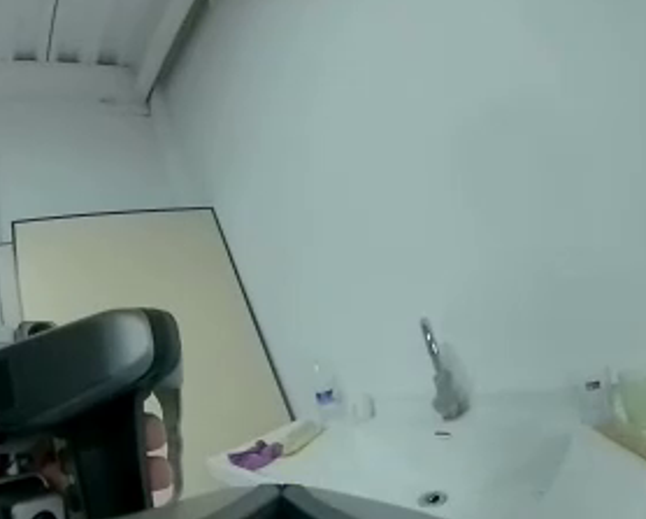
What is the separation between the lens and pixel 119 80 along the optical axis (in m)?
1.850

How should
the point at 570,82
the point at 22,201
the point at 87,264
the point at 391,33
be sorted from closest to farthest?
the point at 570,82, the point at 391,33, the point at 87,264, the point at 22,201

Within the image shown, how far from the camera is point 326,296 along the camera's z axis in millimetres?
1171

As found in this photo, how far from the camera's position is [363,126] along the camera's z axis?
1.019 metres

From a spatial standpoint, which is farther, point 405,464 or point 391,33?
point 391,33

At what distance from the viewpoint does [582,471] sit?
17.73 inches

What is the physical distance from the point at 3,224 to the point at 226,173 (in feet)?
3.547

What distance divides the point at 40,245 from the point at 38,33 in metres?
1.222

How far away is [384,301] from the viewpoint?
100.6 centimetres

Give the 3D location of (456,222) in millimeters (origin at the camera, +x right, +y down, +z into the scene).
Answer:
(324, -94, 843)

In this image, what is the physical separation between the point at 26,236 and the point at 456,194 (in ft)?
4.786

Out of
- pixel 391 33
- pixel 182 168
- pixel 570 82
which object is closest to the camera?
pixel 570 82

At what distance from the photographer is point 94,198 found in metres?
1.569

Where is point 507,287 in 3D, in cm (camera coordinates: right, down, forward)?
(42.0, 5.4, 75.8)

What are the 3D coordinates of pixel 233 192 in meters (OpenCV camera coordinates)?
(-0.385, -0.300, 1.508)

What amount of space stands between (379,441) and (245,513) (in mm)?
894

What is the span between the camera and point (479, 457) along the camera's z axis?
26.16 inches

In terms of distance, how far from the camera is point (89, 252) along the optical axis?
1204 millimetres

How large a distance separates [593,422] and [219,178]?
159.1 cm

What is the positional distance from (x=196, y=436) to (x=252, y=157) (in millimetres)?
1100

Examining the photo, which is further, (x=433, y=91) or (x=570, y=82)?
(x=433, y=91)

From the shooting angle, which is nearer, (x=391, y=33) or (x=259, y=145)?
(x=391, y=33)

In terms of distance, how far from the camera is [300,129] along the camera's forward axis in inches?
47.00
